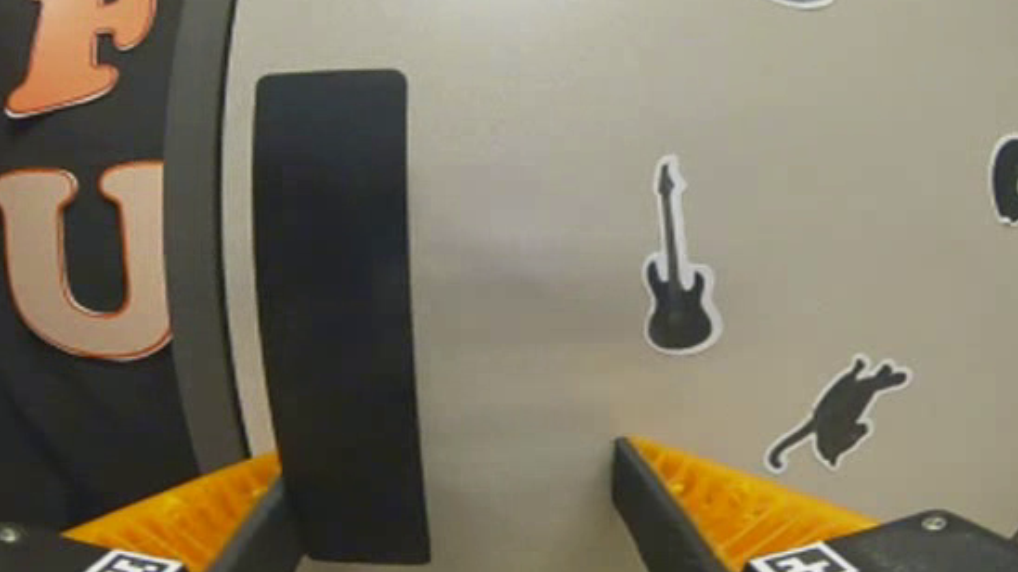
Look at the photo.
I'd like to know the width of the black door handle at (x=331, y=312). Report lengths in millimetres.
33 mm

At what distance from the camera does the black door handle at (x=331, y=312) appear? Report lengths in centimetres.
12.0 cm

